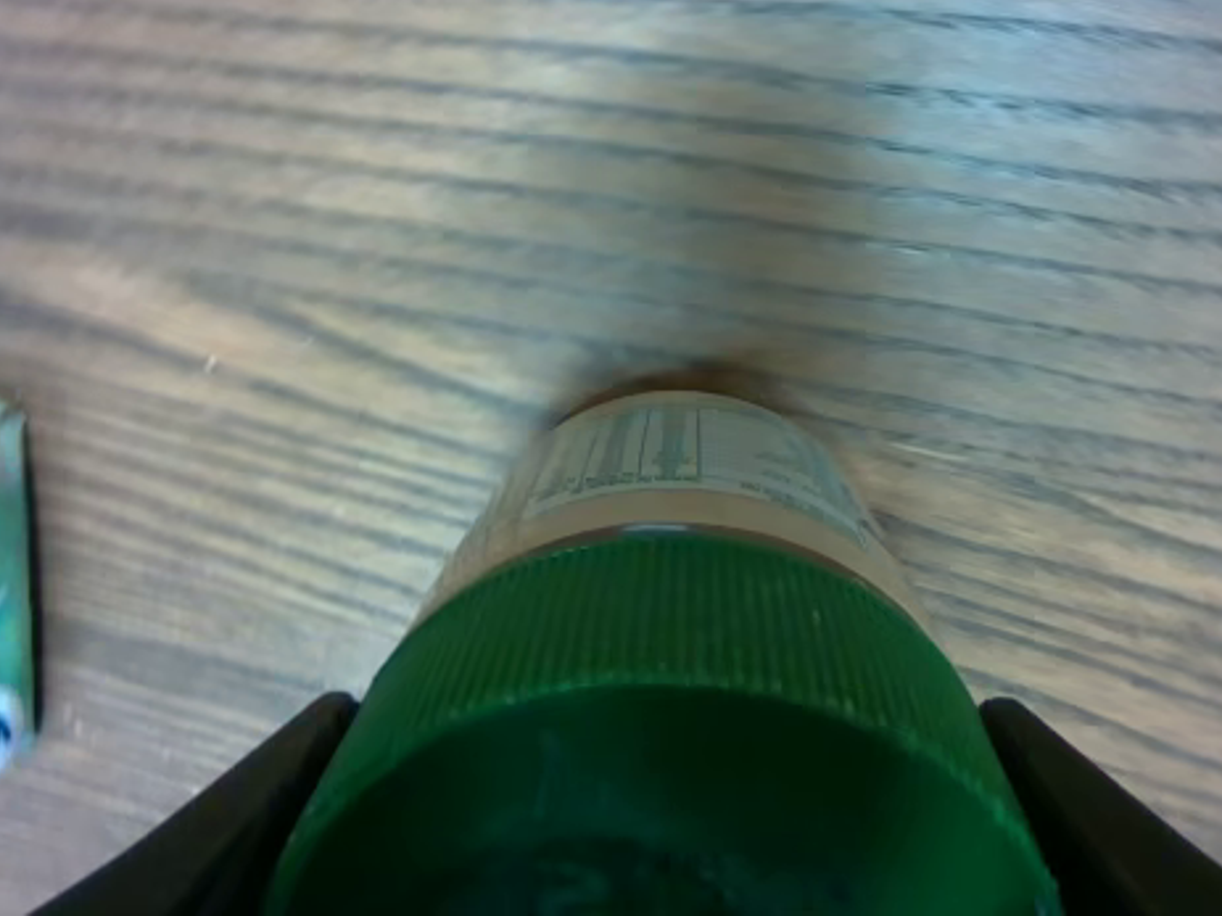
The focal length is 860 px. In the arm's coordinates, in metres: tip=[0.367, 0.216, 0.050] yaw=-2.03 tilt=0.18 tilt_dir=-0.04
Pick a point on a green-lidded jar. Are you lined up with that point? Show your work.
Green-lidded jar: pixel (671, 732)
Spot straight below the gripper: (714, 554)
Offset right in the picture ≈ 0.001 m
Offset up in the picture ≈ 0.023 m (measured parallel to the ground, though from here the point appears below the landing spot)
Picture right, in the arm's axes = (cos(yaw), sin(yaw)) = (cos(-2.03), sin(-2.03)) = (-0.443, -0.896)
Picture up, in the arm's axes = (-sin(yaw), cos(yaw)) = (0.896, -0.443)
Move = offset right · picture right + offset up · picture up = 0.001 · (-0.443, -0.896) + 0.023 · (0.896, -0.443) = (0.020, -0.011) m
New position = tip + move = (0.367, 0.216) + (0.020, -0.011) = (0.387, 0.205) m
Length of the move = √(0.020² + (-0.011)²) = 0.023 m
Lined up (within 0.02 m)? 0.023 ≥ 0.02, so no
